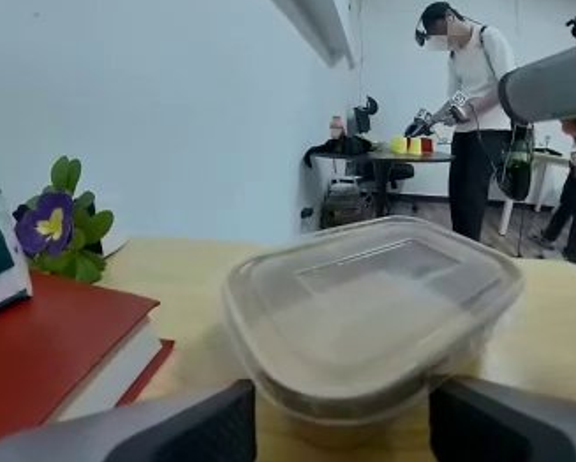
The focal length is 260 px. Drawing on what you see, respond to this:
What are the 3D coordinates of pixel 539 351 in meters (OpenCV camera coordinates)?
(0.152, 0.074, 0.110)

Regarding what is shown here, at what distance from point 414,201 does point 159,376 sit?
3227 mm

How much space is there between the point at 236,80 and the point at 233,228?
0.400 meters

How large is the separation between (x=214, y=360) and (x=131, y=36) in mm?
471

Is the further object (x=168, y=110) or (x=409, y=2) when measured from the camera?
(x=409, y=2)

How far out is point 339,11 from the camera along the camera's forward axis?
47.06 inches

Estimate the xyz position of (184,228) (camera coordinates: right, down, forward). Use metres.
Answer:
(-0.208, -0.006, 0.529)

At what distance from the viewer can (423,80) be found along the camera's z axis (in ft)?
7.849

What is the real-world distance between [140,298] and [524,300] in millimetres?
270

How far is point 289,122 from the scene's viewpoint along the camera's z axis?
1126mm

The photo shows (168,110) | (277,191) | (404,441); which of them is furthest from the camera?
(277,191)

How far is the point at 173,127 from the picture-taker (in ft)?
1.559

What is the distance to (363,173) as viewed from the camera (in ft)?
7.483

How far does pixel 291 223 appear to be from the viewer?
4.074ft

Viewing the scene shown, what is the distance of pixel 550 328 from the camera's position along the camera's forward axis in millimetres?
124

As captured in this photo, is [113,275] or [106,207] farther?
[106,207]

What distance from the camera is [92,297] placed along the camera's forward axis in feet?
0.498

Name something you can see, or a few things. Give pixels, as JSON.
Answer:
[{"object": "clear lidded container", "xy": [367, 309]}]
